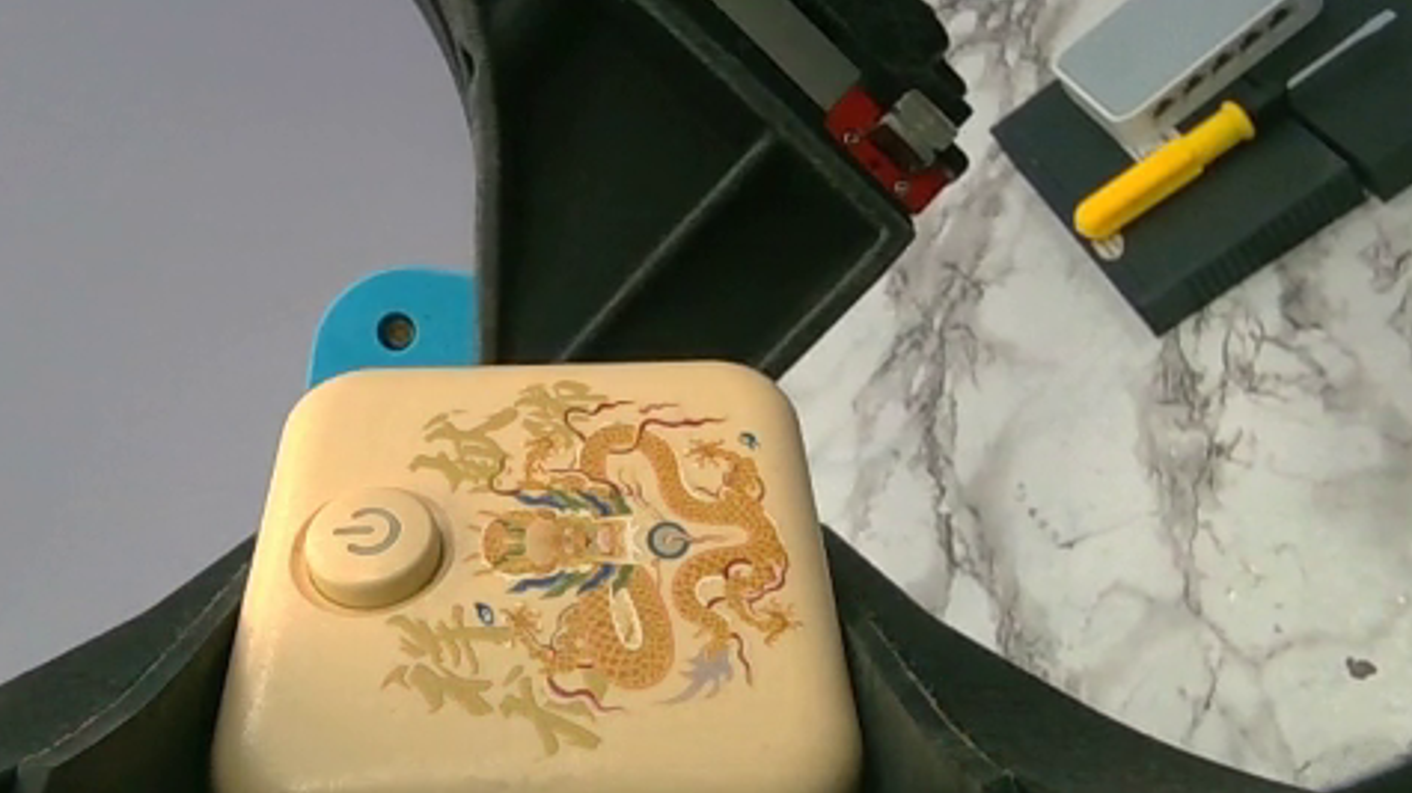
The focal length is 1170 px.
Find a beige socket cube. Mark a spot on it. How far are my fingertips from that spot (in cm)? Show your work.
Where the fingertips would meet: at (554, 551), depth ~ 14.9 cm
Beige socket cube: at (542, 743), depth ~ 9.7 cm
Forward = object depth - fingertip depth = 9.7 - 14.9 = -5.2 cm
Right of the fingertips ~ 0.1 cm
Down from the fingertips ~ 1.0 cm
Straight-line distance = sqrt(forward**2 + right**2 + down**2) = sqrt((-5.2)**2 + 0.1**2 + 1.0**2) = 5.3 cm
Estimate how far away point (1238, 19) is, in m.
0.52
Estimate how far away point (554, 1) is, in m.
0.16
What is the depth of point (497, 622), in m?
0.10
